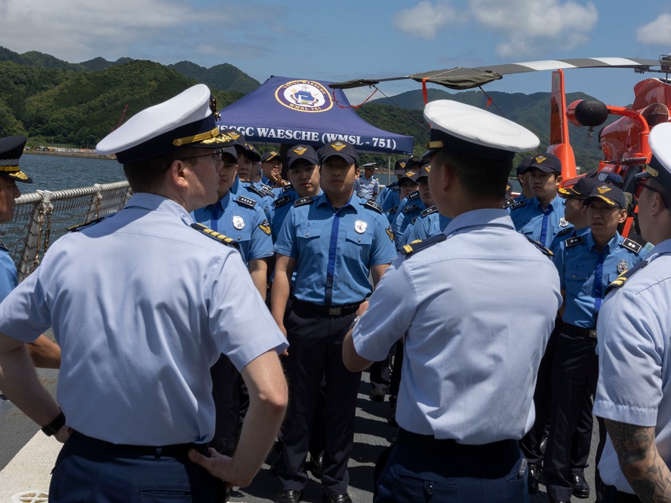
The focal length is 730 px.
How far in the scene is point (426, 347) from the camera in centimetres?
216

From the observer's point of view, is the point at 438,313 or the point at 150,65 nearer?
the point at 438,313

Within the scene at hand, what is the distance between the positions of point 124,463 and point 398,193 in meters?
8.78

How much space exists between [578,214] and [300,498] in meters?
2.69

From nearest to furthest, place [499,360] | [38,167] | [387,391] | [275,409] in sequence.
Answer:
[275,409]
[499,360]
[387,391]
[38,167]

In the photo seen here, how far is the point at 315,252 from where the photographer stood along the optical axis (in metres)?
4.69

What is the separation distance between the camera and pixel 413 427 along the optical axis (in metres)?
2.22

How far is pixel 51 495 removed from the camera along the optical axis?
2005 mm

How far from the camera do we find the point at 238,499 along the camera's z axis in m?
4.52

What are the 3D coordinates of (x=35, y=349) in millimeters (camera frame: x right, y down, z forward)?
(-1036, 338, 2518)

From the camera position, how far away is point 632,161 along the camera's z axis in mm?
8153

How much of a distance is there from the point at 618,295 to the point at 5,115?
116ft

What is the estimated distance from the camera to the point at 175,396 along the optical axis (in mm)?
1905

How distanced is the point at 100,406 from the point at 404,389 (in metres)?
0.91

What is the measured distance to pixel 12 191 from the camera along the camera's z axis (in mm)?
2945

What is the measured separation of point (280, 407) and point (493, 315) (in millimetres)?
712

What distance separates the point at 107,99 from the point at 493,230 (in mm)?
31221

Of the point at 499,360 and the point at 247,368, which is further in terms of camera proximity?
the point at 499,360

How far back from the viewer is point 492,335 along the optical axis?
215 centimetres

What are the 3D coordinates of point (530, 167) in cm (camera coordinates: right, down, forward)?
(170, -74, 638)

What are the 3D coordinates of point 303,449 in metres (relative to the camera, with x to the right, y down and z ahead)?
(-0.20, 1.26, 4.64)

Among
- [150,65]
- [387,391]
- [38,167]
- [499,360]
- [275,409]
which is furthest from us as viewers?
[150,65]

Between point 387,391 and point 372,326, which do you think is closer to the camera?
point 372,326
